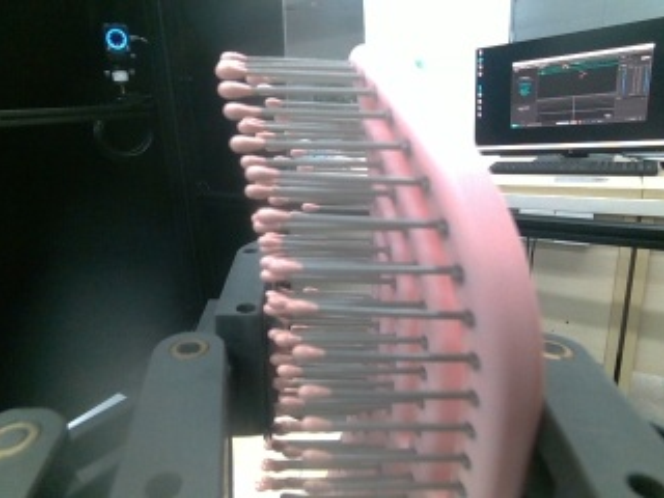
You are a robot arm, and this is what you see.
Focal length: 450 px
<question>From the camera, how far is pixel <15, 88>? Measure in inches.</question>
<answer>About 43 inches</answer>
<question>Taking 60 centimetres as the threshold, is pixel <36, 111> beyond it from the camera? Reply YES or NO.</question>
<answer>YES</answer>
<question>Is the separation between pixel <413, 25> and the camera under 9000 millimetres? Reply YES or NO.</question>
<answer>YES</answer>
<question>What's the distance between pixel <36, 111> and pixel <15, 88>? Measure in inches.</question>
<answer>About 3 inches</answer>
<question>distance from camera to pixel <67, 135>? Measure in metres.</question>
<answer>About 1.23 metres</answer>
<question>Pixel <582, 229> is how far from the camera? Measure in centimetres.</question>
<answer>About 85 centimetres</answer>
